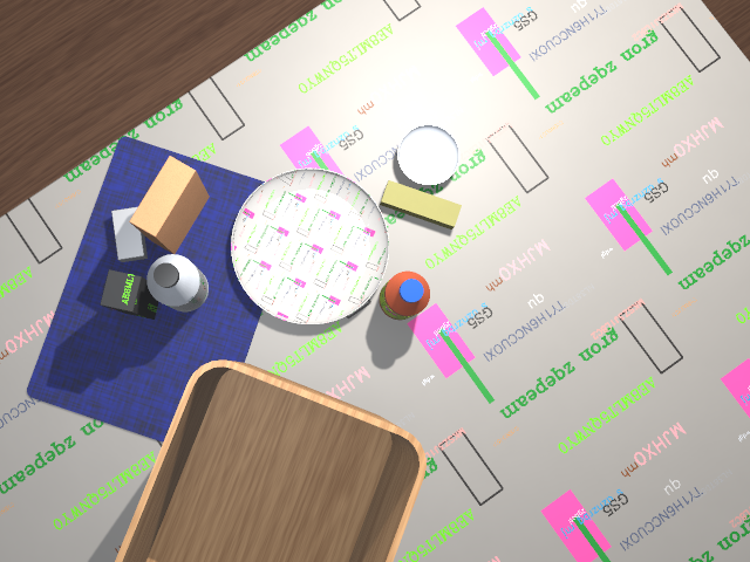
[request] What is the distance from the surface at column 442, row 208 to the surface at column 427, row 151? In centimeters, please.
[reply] 9.4
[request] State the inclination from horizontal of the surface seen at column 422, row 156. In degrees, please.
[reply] 0
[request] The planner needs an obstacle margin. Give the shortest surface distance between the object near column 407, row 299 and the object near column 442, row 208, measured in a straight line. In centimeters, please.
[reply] 9.1
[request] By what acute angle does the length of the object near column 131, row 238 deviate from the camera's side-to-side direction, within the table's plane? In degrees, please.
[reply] 80
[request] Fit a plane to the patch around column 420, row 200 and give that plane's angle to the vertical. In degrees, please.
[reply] 90
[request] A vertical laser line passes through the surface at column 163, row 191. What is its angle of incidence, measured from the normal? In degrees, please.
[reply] 0
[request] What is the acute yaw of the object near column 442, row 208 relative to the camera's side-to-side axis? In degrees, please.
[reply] 19
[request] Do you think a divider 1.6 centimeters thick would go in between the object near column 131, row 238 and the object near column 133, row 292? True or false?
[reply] true
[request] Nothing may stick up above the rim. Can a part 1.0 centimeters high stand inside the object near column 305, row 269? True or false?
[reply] true
